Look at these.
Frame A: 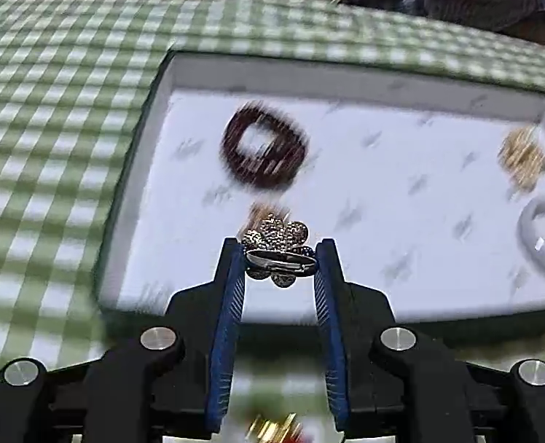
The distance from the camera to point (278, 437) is 0.165 m.
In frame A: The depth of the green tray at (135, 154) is 0.230 m.
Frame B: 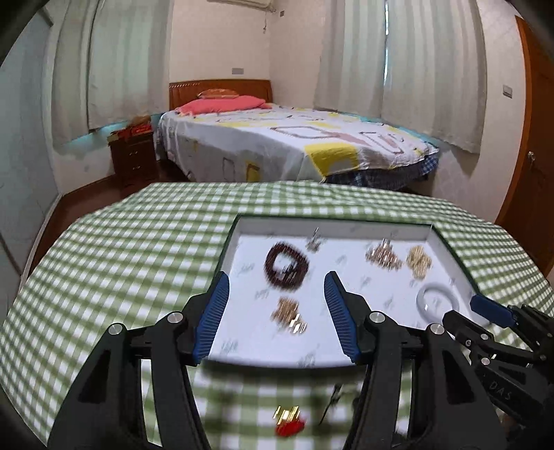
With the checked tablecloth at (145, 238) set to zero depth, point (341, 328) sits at -0.216 m.
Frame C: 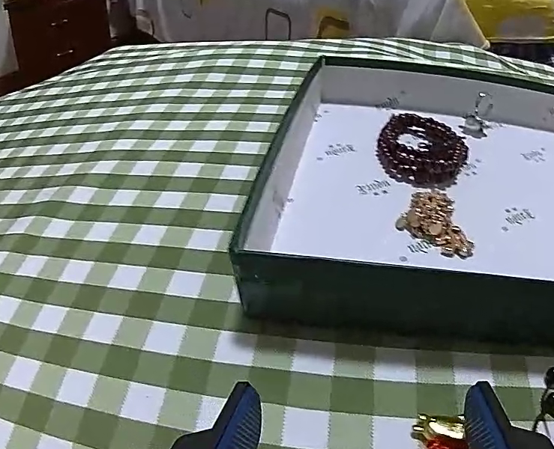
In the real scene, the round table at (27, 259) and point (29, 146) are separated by 0.143 m, point to point.
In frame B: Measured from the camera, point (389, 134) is 1.121 m away.
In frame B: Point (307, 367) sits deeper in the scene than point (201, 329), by 0.085 m.
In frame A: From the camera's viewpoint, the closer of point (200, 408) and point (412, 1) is point (200, 408).
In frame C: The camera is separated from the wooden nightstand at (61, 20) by 1.704 m.
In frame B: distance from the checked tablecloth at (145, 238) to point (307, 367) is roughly 0.297 m
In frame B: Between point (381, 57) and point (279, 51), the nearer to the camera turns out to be point (381, 57).
